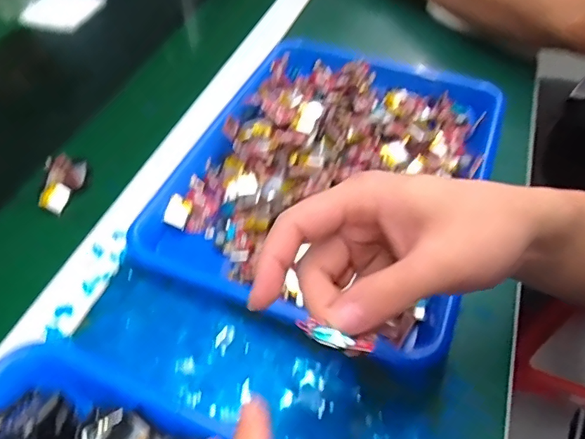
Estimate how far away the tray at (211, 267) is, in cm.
43.6
